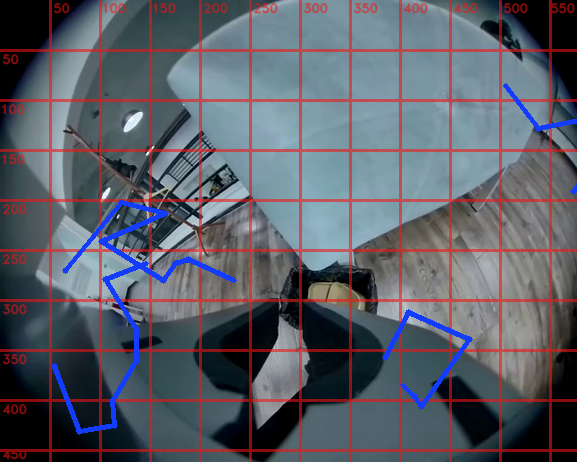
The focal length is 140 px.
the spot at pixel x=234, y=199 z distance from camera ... 1.36 m.
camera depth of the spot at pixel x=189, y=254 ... 1.45 m.
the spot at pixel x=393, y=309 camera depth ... 0.47 m.
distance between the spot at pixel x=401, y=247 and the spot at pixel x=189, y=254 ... 2.00 m.
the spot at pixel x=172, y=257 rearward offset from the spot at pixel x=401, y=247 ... 1.12 m.
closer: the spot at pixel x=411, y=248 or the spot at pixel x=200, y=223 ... The spot at pixel x=411, y=248.
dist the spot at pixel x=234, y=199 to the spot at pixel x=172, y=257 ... 1.44 m.
